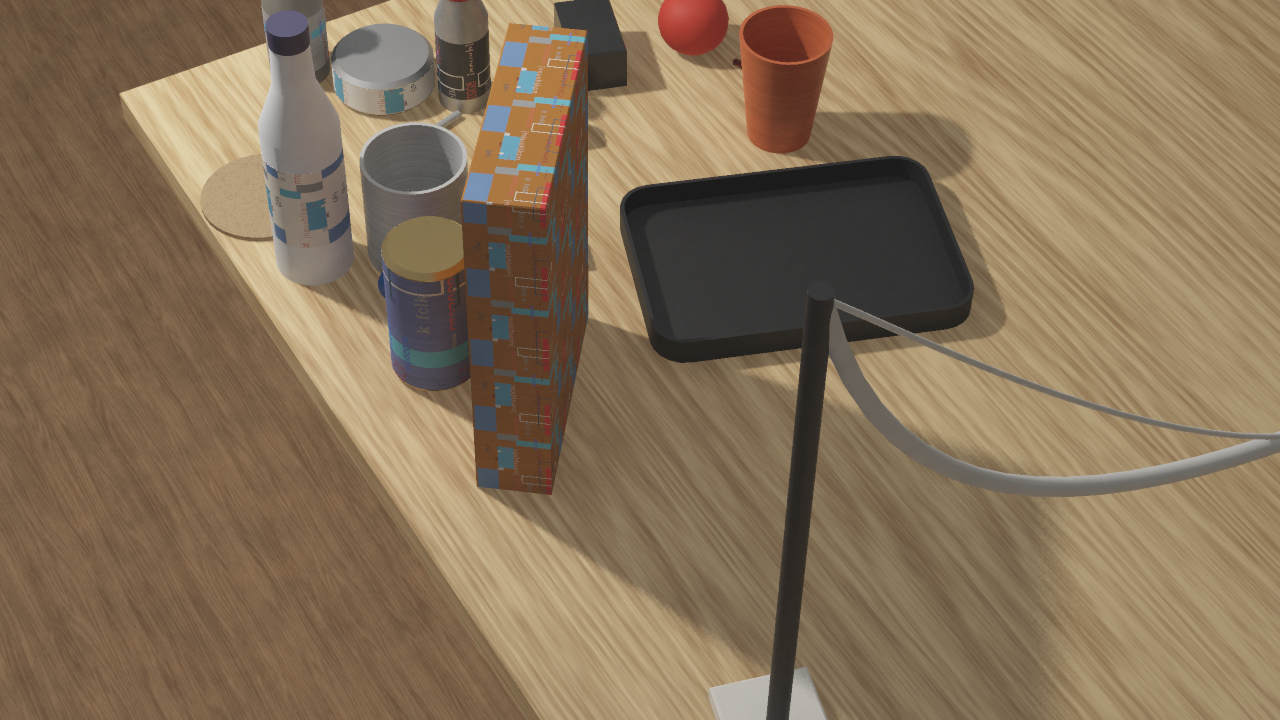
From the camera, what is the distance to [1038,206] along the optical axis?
1853 millimetres

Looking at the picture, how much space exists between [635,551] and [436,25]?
505 millimetres

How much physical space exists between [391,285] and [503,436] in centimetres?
13.9

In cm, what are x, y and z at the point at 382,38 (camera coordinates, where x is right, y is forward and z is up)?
(-21.5, 193.0, 26.8)

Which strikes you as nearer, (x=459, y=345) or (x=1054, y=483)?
(x=1054, y=483)

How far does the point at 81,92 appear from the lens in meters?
3.284

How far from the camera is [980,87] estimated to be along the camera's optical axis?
6.406 ft

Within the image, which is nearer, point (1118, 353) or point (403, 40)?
point (1118, 353)

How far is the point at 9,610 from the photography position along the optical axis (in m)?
2.661

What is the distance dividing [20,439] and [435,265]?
137.2cm

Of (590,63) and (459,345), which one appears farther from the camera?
(590,63)

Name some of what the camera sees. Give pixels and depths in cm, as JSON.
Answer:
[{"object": "box", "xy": [527, 256], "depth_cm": 146.9}, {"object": "cup", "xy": [783, 74], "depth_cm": 181.8}]

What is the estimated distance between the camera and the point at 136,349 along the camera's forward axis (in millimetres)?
2945

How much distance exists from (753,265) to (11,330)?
146.9cm

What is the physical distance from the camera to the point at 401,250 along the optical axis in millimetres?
1633

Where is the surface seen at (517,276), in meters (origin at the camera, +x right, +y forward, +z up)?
(-0.079, 1.484, 0.054)

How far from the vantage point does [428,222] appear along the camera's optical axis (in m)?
1.653

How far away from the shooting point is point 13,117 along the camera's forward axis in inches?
127.77
